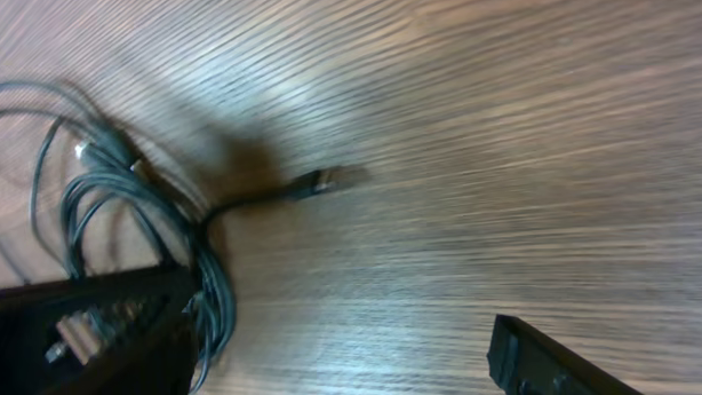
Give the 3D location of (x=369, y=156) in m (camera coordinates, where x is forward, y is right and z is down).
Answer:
(0.141, 0.007, -0.016)

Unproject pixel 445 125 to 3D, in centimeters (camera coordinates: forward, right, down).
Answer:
(12.6, 3.2, -2.4)

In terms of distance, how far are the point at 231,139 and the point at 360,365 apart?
119 mm

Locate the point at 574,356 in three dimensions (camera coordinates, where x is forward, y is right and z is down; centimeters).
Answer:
(7.1, 4.3, 3.1)

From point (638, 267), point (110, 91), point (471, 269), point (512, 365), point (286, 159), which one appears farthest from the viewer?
point (110, 91)

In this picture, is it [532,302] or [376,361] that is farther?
[376,361]

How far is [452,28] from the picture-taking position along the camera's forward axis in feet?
0.386

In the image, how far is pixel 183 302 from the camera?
0.618 feet

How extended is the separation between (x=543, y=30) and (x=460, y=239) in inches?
2.79

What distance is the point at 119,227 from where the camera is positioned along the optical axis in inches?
8.83

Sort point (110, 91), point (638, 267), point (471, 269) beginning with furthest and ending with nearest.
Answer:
point (110, 91), point (471, 269), point (638, 267)

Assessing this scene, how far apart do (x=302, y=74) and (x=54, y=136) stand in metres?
0.194

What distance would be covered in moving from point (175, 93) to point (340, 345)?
0.143 m

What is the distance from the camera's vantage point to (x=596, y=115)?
10.6cm

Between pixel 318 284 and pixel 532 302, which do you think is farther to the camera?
pixel 318 284

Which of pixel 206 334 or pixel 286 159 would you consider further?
pixel 206 334

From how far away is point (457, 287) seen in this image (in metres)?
0.138

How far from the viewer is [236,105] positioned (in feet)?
0.536

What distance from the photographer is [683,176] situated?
10.1cm

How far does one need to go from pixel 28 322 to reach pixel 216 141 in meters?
0.098

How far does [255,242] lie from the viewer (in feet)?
0.583

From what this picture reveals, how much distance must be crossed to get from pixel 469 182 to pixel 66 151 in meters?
0.246

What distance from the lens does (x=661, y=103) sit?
9.9cm
